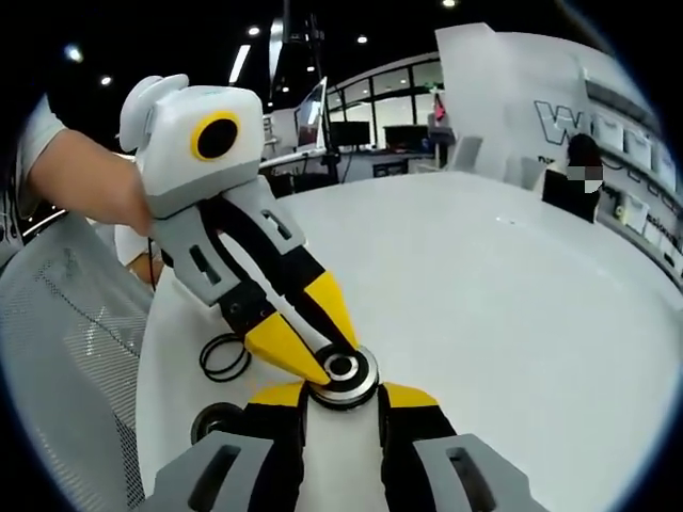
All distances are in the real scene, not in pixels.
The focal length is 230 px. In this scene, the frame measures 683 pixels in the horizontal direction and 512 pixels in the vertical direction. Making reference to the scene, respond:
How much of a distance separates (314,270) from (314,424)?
0.09 meters

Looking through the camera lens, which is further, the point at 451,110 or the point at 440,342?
the point at 451,110

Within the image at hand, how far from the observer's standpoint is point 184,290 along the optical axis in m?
0.23

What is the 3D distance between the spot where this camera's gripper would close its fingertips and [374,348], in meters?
0.04

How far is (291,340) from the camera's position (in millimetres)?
106

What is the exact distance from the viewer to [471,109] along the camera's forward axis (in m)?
1.41

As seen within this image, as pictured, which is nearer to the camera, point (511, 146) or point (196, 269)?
point (196, 269)

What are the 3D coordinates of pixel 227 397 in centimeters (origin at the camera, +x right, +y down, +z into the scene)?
(-7.9, 8.5, 12.3)

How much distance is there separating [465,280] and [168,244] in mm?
250

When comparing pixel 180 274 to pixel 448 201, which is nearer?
pixel 180 274

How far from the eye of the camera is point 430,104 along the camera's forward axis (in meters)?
2.37

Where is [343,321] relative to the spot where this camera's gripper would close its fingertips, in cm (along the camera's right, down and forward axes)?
(-0.4, -3.4, 0.2)

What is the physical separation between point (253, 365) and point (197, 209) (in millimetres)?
112

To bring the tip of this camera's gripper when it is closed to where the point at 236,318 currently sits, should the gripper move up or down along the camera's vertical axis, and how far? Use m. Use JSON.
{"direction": "up", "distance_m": 0.040}

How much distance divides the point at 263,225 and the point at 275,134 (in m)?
4.51

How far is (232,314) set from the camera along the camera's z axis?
98mm

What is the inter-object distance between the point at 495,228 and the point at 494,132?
1.80 metres

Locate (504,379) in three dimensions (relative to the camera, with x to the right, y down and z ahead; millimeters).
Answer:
(112, 74, 116)

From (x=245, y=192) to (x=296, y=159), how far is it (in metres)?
0.53

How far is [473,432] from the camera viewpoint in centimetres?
9.1

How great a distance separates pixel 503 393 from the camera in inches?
4.22

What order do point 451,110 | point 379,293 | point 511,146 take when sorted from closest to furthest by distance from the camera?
point 379,293 → point 511,146 → point 451,110

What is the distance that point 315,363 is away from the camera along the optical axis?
109 mm

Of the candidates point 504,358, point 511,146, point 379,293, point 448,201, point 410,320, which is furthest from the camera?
point 511,146

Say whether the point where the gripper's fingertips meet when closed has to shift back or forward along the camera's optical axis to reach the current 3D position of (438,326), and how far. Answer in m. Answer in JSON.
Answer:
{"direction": "forward", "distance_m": 0.040}

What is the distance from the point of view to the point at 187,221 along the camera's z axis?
0.10m

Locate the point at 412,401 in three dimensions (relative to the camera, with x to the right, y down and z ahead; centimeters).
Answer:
(2.9, 5.4, 8.1)
